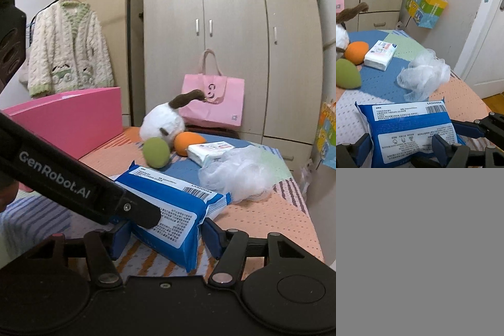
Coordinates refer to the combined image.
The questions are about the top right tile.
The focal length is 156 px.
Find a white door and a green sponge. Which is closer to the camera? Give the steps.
White door: at (501, 35), depth ≈ 74.5 cm
Green sponge: at (345, 75), depth ≈ 20.9 cm
Comparison: 20.9 < 74.5
Closer: green sponge
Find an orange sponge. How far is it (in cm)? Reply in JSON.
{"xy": [356, 49], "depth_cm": 24.8}
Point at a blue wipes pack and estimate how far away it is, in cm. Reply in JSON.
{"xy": [409, 131], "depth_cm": 15.6}
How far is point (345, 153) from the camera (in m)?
0.087
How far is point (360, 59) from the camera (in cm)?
25.5
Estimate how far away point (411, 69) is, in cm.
22.7
